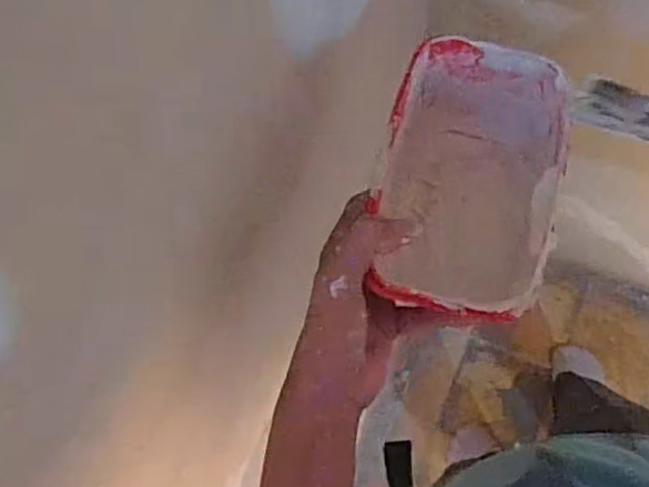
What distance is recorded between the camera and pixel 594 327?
139.6cm

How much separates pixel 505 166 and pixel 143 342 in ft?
0.813

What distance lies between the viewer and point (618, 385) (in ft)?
4.501

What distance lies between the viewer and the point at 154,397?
0.404 m

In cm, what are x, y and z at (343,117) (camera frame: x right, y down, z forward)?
(1.7, -9.4, 49.9)

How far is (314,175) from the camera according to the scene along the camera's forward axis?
490mm

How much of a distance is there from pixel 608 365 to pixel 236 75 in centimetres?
127.1

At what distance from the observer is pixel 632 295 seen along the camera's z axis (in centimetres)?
138.1

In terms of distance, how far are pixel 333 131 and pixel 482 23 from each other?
20.0cm

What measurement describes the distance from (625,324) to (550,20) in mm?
1042

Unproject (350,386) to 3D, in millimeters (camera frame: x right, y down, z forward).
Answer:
(17, 77, 373)

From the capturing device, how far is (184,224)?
374mm

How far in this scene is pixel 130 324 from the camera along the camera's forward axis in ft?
1.183

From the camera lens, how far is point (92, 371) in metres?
0.340

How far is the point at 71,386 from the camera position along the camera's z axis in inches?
12.88

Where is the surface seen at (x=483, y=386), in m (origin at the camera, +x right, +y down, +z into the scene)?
(0.344, 0.304, 1.412)
